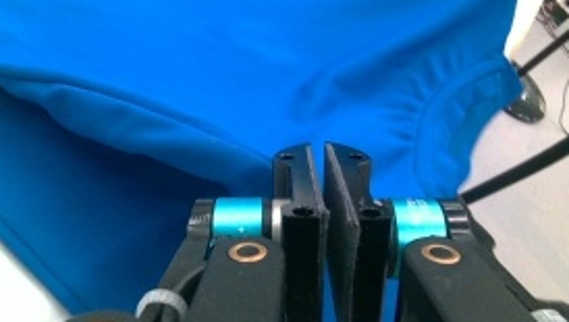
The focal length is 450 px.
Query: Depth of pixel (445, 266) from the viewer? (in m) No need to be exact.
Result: 0.07
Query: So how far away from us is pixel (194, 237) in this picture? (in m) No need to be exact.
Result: 0.08
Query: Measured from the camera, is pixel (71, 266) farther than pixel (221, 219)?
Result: yes
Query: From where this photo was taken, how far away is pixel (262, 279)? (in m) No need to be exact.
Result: 0.07
